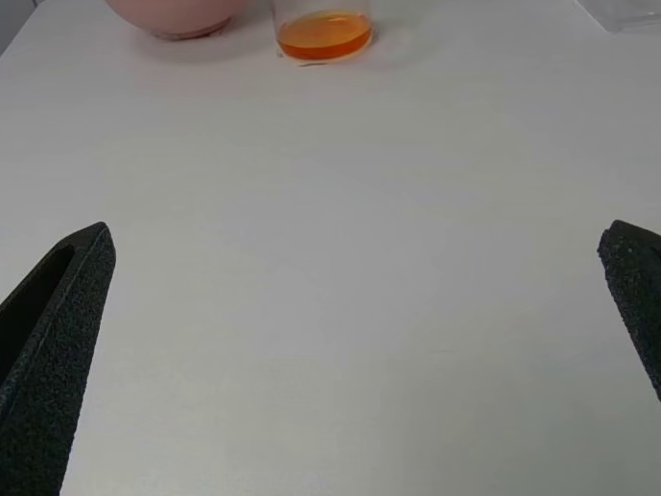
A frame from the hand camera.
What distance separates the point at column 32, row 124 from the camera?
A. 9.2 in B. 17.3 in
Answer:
B
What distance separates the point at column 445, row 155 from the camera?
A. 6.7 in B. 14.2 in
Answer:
B
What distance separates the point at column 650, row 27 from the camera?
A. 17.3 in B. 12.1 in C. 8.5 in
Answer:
A
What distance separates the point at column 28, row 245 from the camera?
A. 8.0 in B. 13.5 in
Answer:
B
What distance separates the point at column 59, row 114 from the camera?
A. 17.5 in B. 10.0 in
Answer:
A
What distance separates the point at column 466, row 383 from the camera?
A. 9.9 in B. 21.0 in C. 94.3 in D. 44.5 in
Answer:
A
